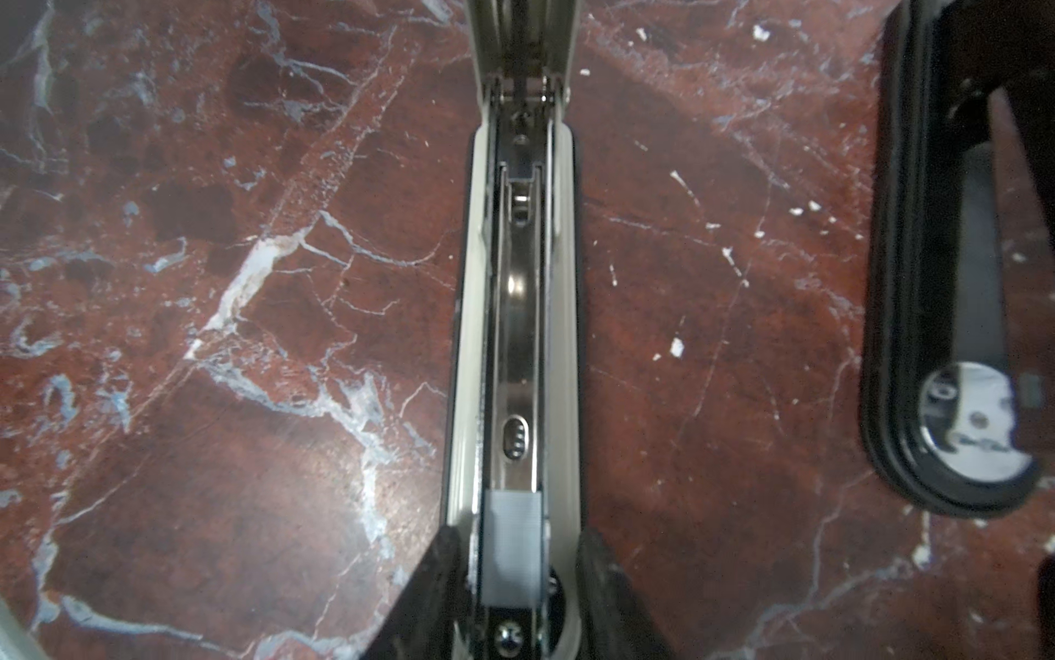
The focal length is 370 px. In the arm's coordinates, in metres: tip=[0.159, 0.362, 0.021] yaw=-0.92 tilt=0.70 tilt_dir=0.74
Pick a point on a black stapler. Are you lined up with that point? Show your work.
Black stapler: at (936, 297)
Going straight down, the gripper lands at: (509, 545)
Offset right in the image ≈ 0.120 m
Offset up in the image ≈ 0.059 m
Image right, in the arm's axes = (cos(yaw), sin(yaw)) = (cos(-0.92), sin(-0.92)) = (0.606, -0.796)
Image up, in the arm's axes = (-sin(yaw), cos(yaw)) = (0.796, 0.606)
Move = offset right × image right + offset up × image up = 0.120 × (0.606, -0.796) + 0.059 × (0.796, 0.606) = (0.120, -0.060) m
New position = tip + move = (0.159, 0.362) + (0.120, -0.060) = (0.279, 0.302) m
Length of the move = √(0.120² + (-0.060)²) = 0.134 m
Lined up (within 0.02 m)? 0.134 ≥ 0.02, so no
